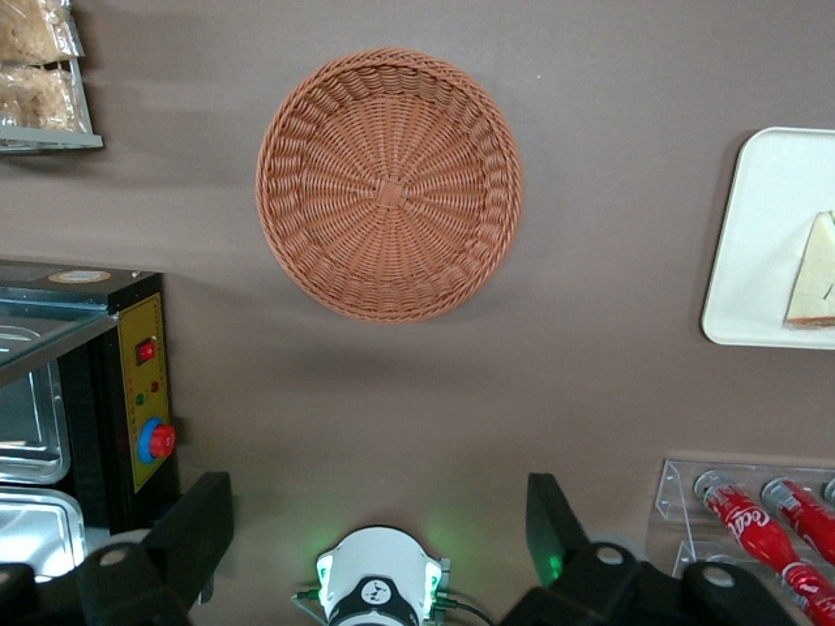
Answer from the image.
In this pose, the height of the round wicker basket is 2.3 inches.
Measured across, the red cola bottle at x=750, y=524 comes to 1.9 inches.
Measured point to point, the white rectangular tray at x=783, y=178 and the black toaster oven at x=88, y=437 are 33.8 inches apart.
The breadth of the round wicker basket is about 11.3 inches.
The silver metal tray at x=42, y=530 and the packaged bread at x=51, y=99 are 19.6 inches apart.
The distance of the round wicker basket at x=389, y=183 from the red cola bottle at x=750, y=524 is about 23.7 inches.
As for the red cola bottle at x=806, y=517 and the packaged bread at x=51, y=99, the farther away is the red cola bottle.
